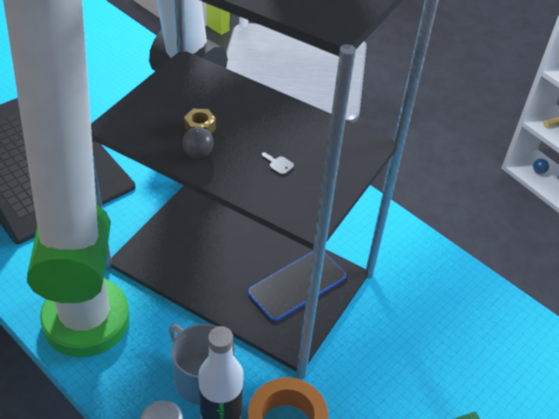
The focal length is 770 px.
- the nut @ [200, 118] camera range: 1.10 metres
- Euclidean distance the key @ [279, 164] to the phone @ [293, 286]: 0.30 metres
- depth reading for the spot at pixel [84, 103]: 0.89 metres
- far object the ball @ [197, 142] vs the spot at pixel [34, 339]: the spot at pixel [34, 339]
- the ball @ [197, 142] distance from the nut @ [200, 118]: 0.09 metres
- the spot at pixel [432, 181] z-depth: 2.74 metres
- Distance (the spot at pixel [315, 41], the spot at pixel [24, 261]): 0.77 metres
